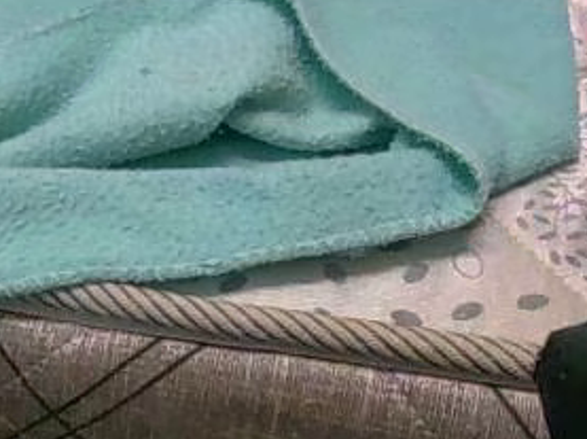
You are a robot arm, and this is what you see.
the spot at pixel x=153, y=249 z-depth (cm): 23
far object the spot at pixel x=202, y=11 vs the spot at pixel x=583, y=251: spot at pixel x=202, y=11
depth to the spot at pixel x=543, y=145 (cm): 27
